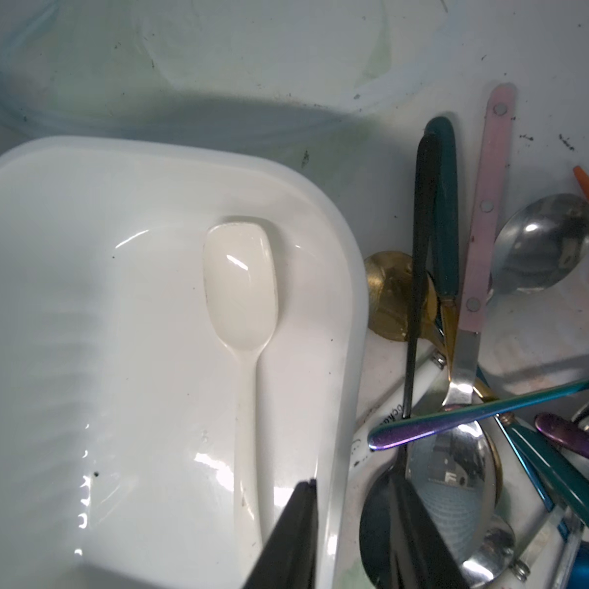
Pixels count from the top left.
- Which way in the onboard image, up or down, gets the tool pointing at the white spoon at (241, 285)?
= up
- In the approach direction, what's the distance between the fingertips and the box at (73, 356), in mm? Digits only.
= 86
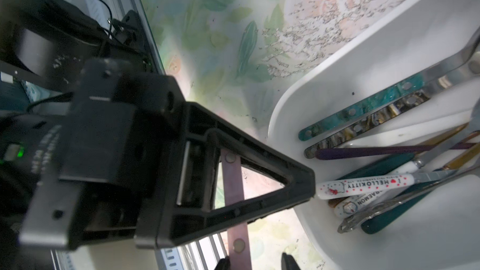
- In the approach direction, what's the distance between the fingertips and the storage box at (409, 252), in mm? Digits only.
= 43
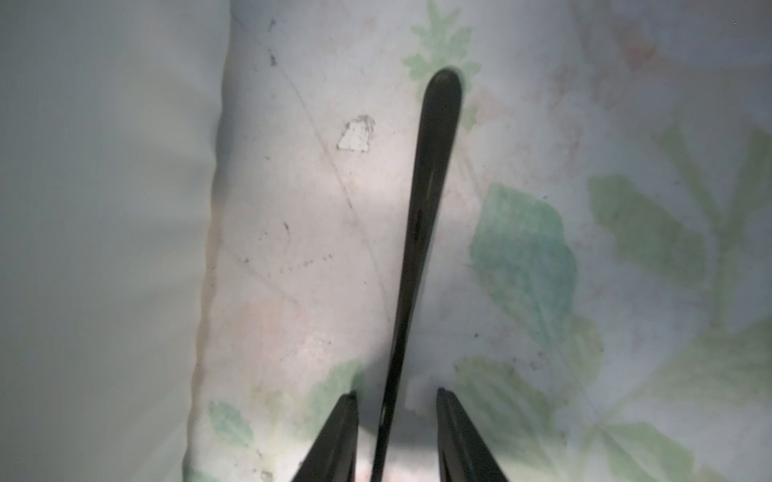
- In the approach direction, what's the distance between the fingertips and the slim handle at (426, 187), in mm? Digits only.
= 21
